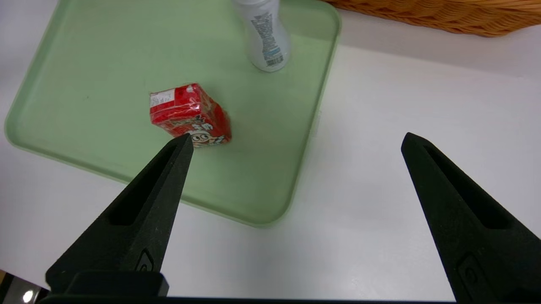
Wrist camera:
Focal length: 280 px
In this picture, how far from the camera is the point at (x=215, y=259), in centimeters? 29.4 centimeters
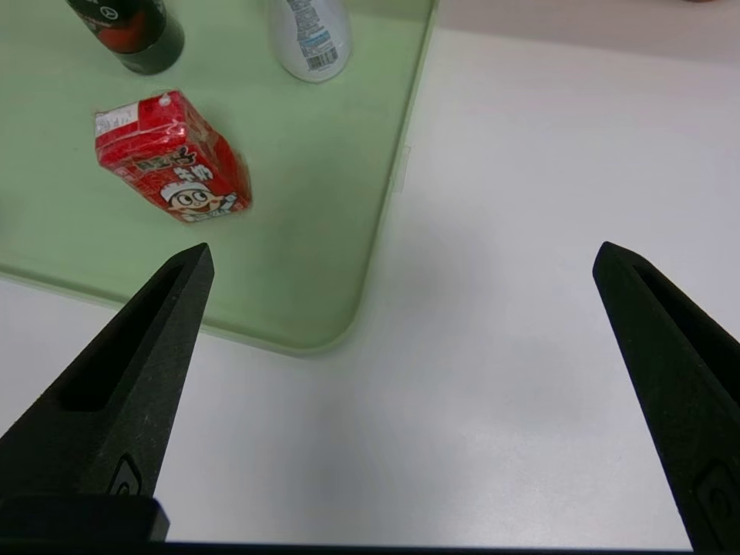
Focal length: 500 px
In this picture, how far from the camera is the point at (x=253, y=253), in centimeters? 31.2 centimeters
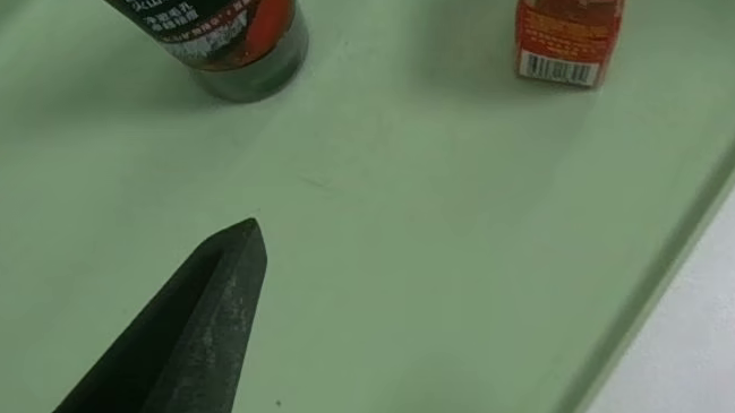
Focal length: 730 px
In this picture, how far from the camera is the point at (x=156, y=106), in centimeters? 29.4 centimeters
